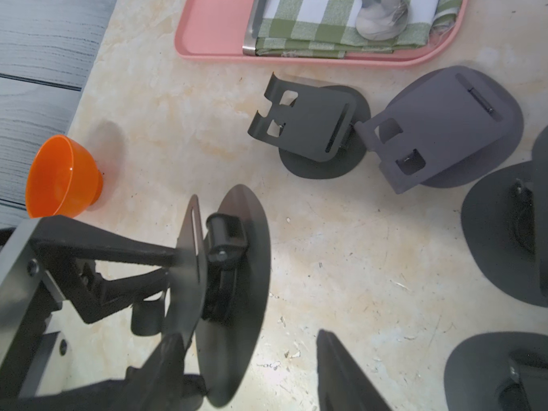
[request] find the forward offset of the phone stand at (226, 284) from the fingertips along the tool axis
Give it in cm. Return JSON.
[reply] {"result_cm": 2.4}
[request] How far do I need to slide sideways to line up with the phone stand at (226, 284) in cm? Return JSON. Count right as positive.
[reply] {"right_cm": -1.1}
